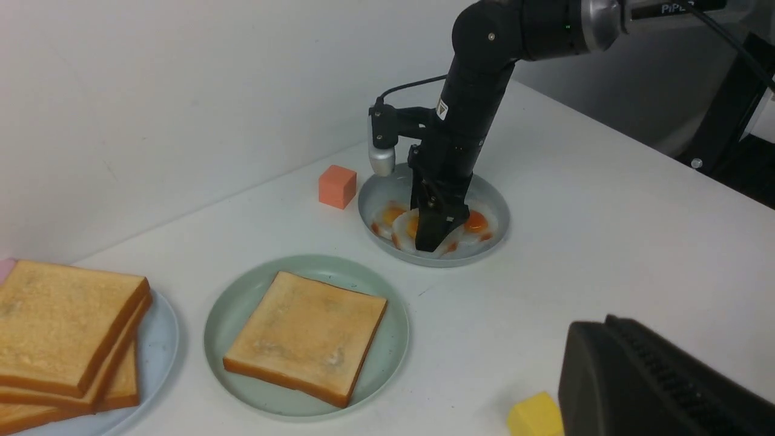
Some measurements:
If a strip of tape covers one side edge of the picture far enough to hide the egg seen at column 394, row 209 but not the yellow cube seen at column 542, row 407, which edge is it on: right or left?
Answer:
left
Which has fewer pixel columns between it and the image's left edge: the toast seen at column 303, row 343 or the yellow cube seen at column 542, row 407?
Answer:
the toast
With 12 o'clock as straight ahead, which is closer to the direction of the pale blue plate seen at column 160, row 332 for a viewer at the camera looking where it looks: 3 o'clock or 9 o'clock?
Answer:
9 o'clock
